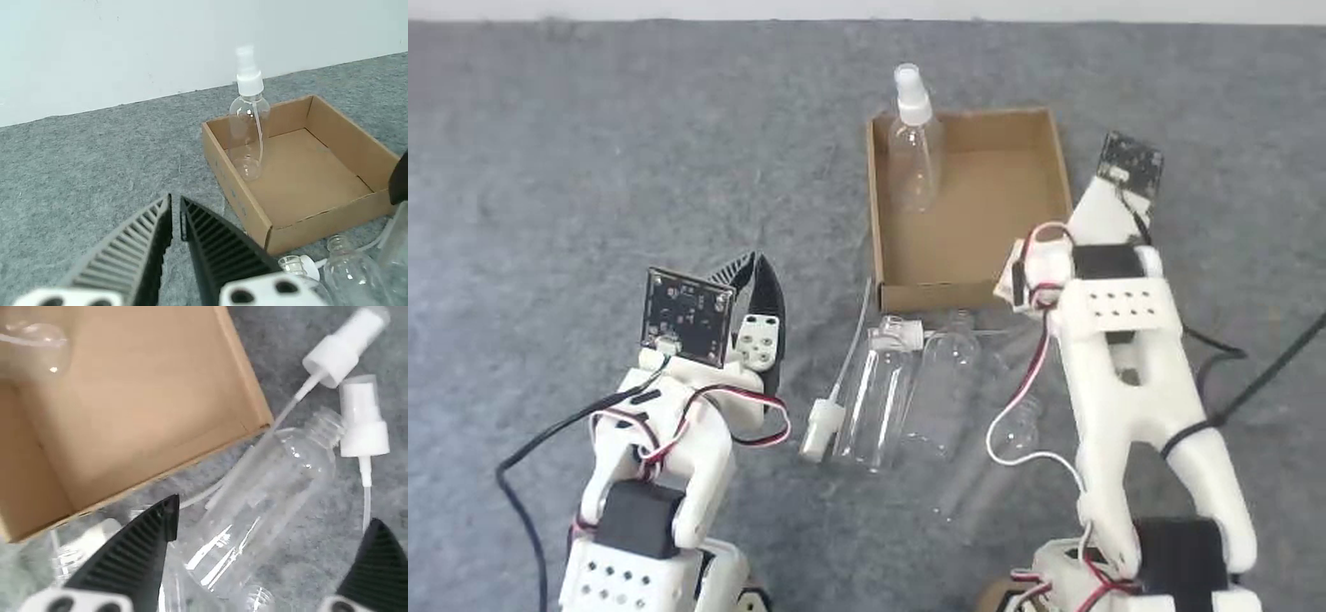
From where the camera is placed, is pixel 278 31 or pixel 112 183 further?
pixel 278 31

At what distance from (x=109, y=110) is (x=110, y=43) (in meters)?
0.09

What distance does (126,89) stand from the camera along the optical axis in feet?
1.37

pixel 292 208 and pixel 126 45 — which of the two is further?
pixel 126 45

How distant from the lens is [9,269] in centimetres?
24.3

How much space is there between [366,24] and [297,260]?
0.38 meters

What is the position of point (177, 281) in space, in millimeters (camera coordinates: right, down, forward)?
(-20, 100, 230)

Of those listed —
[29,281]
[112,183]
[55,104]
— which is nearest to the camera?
[29,281]

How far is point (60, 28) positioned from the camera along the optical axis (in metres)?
0.35

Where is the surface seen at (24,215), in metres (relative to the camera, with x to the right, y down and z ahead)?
(-0.175, 0.059, 0.283)

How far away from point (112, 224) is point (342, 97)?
1.090ft

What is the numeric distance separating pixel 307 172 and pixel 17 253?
288mm

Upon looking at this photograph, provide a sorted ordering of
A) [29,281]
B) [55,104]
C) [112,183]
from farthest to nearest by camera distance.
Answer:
[55,104]
[112,183]
[29,281]

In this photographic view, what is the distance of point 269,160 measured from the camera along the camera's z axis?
0.32m

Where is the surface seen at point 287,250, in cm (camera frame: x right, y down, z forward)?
(7.2, 8.1, 24.5)

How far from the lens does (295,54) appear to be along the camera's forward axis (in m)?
0.44

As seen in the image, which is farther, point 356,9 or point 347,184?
point 356,9

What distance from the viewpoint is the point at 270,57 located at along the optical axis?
0.43 m

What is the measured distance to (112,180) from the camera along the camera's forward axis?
308 mm

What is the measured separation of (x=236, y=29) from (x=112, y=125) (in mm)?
213

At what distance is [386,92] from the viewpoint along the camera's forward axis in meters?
0.39

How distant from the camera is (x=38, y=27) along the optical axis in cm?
34.5

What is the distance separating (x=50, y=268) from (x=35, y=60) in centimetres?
26.4
